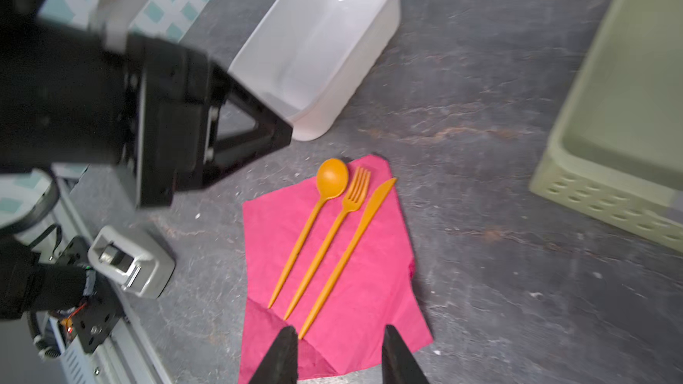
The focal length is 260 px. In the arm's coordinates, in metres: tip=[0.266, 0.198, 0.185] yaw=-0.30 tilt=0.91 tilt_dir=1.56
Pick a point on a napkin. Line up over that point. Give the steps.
Napkin: pixel (338, 327)
Spot straight below the gripper: (398, 323)
Gap right in the image ≈ -0.057 m
Gap up in the image ≈ -0.004 m
Image right, in the arm's axes = (cos(yaw), sin(yaw)) = (cos(-0.30), sin(-0.30)) = (0.955, -0.296)
Image up, in the arm's axes = (-sin(yaw), cos(yaw)) = (0.296, 0.955)
Move = gap right * image right + gap up * image up = -0.057 * (0.955, -0.296) + (-0.004) * (0.296, 0.955) = (-0.056, 0.013) m
Target = tip + move = (0.266, 0.198) + (-0.056, 0.013) = (0.210, 0.211) m
Length of the move = sqrt((-0.056)^2 + 0.013^2) = 0.057 m
Lined up to begin with (within 0.02 m)? 0.057 >= 0.02, so no
